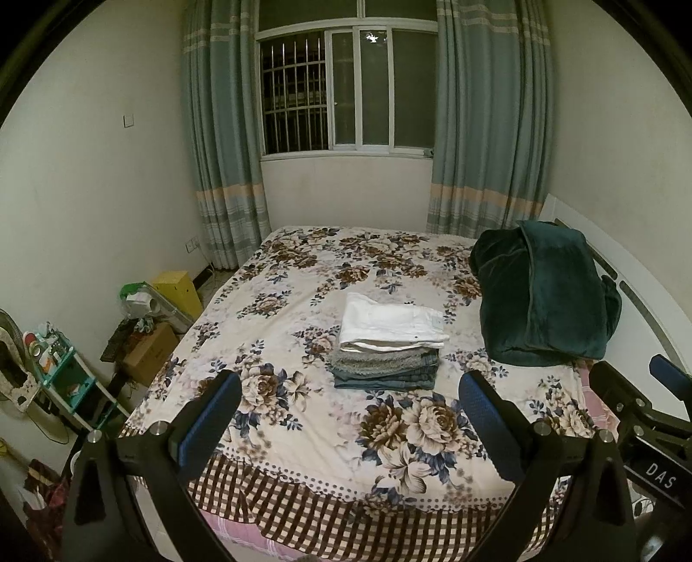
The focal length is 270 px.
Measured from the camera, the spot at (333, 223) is 2.02 m away.
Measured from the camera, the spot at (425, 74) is 1.33 m away.
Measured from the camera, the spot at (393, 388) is 0.80 m away.
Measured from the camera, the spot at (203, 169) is 1.72 m away.
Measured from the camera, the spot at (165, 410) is 0.69 m away.
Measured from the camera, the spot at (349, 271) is 1.35 m away.
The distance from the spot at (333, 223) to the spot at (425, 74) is 1.38 m.
